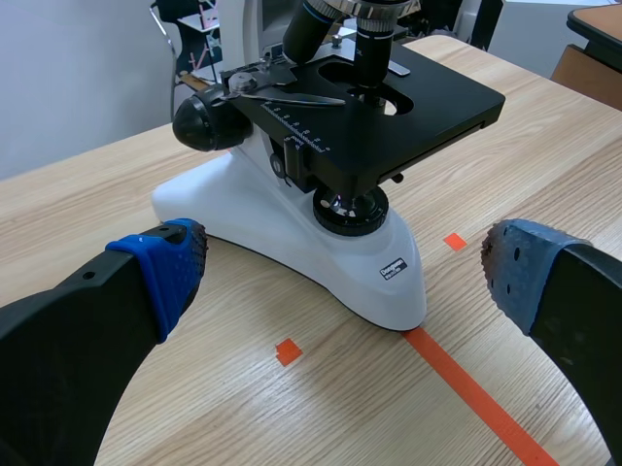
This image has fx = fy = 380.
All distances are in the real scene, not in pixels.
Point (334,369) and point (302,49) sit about 23.9 cm from each other.
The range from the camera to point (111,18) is 123.2 cm.
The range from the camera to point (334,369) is 30.9 cm.
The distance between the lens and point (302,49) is 25.1 cm.
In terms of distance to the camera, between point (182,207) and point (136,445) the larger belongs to point (182,207).
